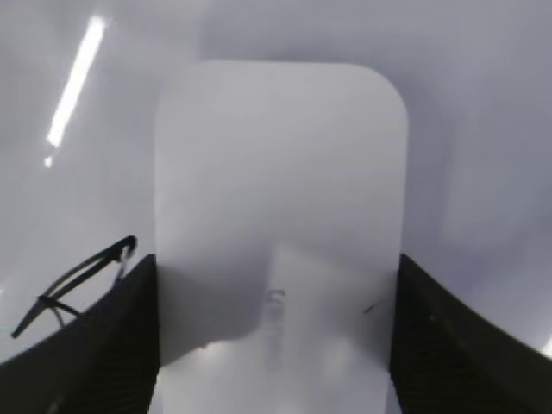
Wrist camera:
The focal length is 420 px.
Out of the spot at (524,355) and the eraser @ (280,190), which one is the farther away?
A. the eraser @ (280,190)
B. the spot at (524,355)
A
Out of the spot at (318,241) and the spot at (106,24), which one is the farther away?
A. the spot at (106,24)
B. the spot at (318,241)
A
Out of the spot at (509,322) and the spot at (247,137), which one is the farther away?
A. the spot at (247,137)
B. the spot at (509,322)
B
